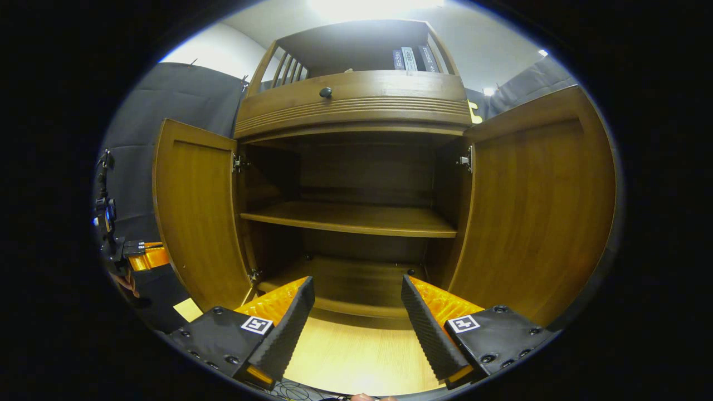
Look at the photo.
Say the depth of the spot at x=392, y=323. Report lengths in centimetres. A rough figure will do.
~45 centimetres

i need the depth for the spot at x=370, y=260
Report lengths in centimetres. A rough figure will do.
~73 centimetres

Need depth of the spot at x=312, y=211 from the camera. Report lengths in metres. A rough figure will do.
~0.50 metres

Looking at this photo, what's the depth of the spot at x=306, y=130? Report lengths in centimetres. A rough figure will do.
~34 centimetres

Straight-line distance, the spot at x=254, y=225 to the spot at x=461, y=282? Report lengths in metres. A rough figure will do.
~0.56 metres

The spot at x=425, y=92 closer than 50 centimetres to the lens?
yes

